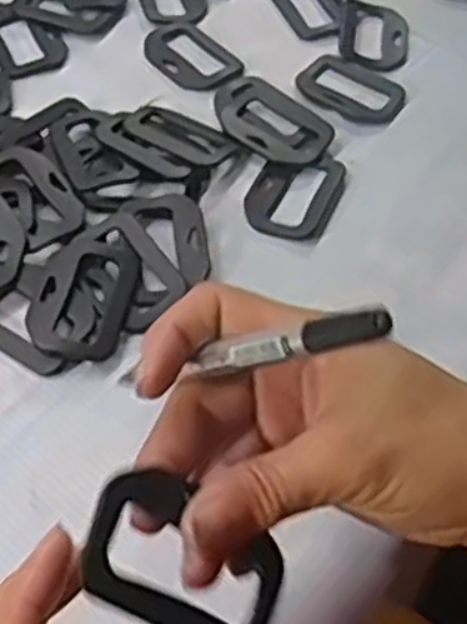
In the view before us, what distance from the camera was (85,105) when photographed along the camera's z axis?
1.656ft

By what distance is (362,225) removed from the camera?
1.535 ft

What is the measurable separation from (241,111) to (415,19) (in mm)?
148

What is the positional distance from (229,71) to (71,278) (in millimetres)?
184

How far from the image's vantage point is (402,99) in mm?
521

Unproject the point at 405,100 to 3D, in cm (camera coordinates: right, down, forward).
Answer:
(10.0, -12.2, 52.2)

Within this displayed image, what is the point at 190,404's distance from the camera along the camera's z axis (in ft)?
0.97

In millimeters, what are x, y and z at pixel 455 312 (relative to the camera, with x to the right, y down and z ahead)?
(105, 0, 434)

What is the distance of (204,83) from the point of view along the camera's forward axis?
0.53m

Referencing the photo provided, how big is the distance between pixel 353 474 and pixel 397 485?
1.3 cm

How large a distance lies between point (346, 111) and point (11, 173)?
19.0 centimetres

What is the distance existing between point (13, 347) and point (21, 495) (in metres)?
0.07

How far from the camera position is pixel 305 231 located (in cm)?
46.2

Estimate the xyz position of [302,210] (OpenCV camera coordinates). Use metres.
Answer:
(0.036, -0.052, 0.467)

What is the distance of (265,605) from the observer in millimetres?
276

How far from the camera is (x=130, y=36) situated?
1.810ft

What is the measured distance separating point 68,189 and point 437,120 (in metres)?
0.21

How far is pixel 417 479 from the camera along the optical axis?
0.27 meters
